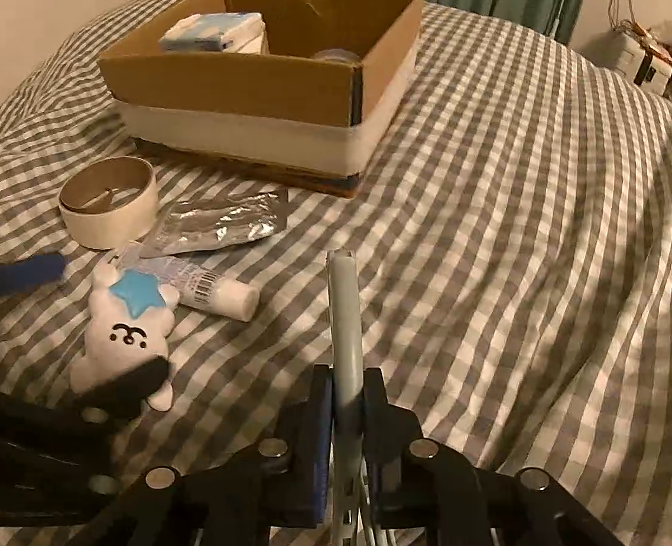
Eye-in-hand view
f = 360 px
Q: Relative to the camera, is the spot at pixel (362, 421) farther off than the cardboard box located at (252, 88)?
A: no
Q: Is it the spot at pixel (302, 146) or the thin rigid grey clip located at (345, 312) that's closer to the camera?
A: The thin rigid grey clip located at (345, 312) is nearer.
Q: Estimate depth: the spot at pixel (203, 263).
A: Roughly 21 centimeters from the viewpoint.
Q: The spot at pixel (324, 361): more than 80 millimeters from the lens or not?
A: yes
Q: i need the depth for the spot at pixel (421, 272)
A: The spot at pixel (421, 272) sits about 21 centimeters away.
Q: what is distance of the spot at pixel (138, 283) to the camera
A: 16 centimeters or so.
